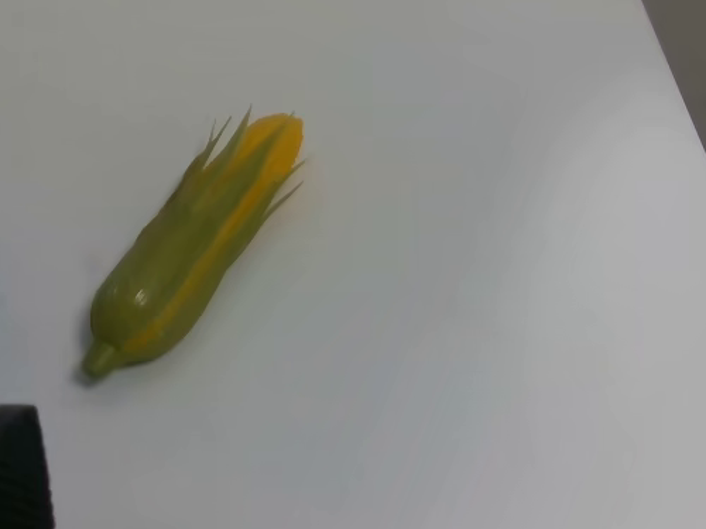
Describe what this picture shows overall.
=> An ear of corn, possibly a toy, with green husk and a yellow tip lies diagonally on a plain white surface. The rest of the surface is empty, with a dark shape at the lower left edge and a grey-brown area in the upper right corner.
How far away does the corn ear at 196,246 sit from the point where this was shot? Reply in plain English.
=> Approximately 45.2 cm.
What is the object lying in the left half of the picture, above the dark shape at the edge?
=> An ear of corn in its husk
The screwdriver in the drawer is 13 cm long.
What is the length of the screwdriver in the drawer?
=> 13 cm
